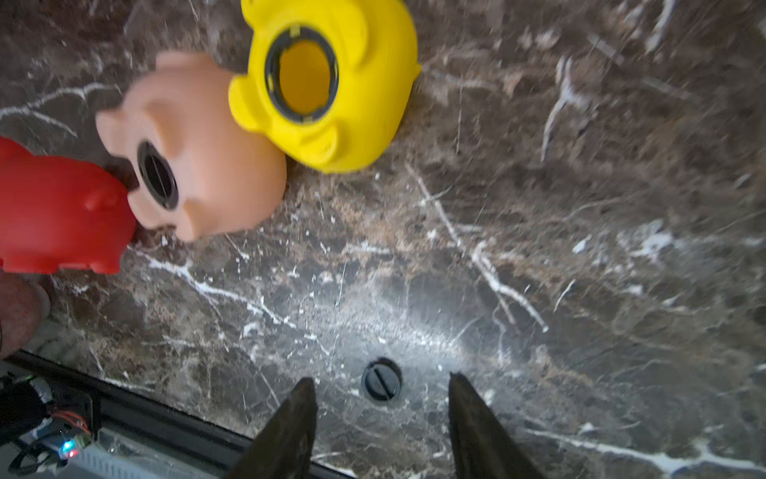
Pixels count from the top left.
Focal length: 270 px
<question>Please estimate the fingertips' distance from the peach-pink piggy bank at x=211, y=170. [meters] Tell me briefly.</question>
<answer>About 0.159 metres straight-line.</answer>
